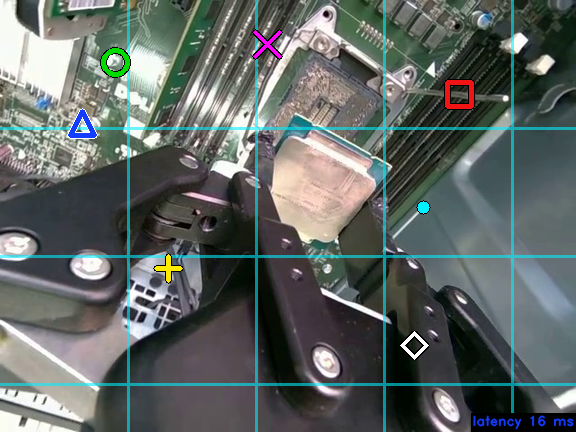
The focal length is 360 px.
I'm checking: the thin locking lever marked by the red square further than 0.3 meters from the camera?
No
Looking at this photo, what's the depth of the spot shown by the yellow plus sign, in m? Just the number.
0.311
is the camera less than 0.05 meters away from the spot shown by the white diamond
No
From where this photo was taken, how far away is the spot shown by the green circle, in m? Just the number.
0.202
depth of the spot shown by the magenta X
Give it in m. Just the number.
0.193
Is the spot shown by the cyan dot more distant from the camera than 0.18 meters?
Yes
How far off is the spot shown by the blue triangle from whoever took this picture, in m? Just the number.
0.218
